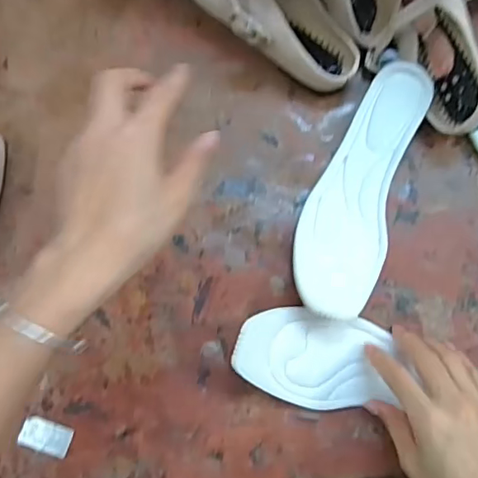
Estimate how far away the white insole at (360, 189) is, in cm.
45.4
